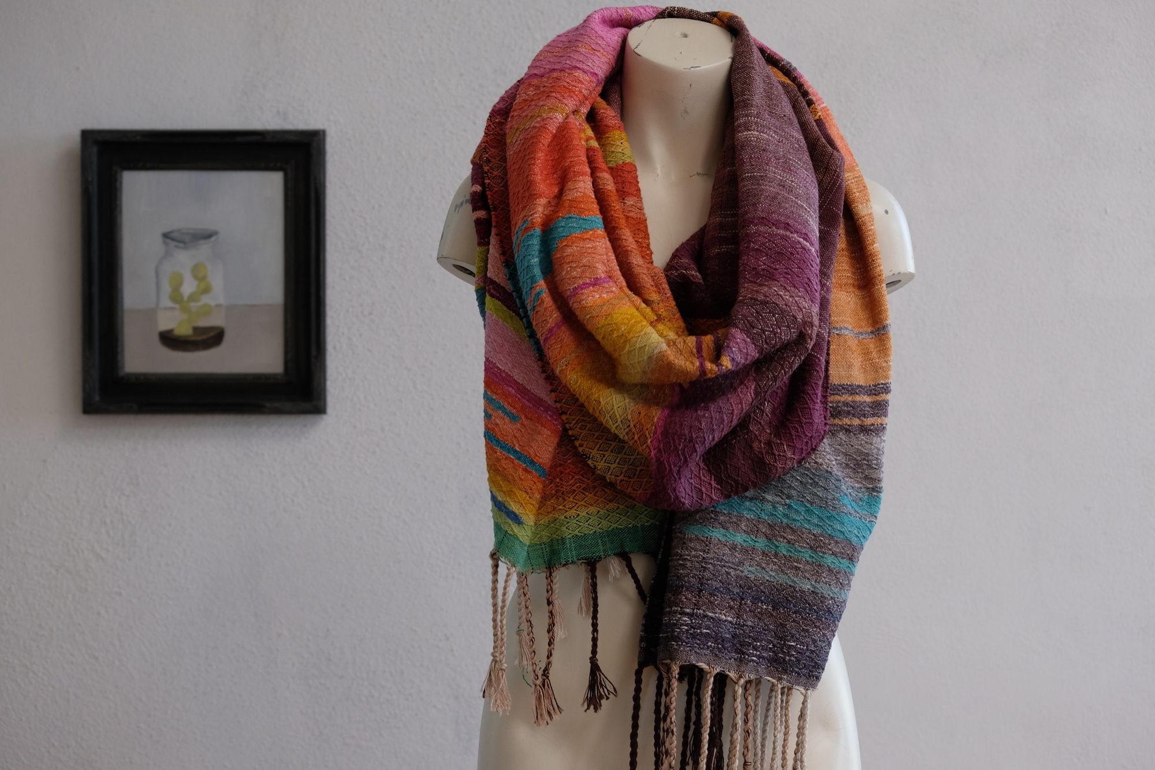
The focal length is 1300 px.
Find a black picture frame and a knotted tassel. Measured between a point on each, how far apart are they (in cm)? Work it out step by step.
Black picture frame: pixel (295, 271), depth ~ 146.1 cm
Knotted tassel: pixel (499, 638), depth ~ 90.3 cm
Offset across the image ~ 40.3 cm
Depth offset = 146.1 - 90.3 = 55.8 cm
Distance = sqrt(offset across the image**2 + depth offset**2) = sqrt(40.3**2 + 55.8**2) = 68.8 cm
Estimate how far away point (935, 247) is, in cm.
145.5
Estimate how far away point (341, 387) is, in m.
1.466
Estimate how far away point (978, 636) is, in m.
1.465
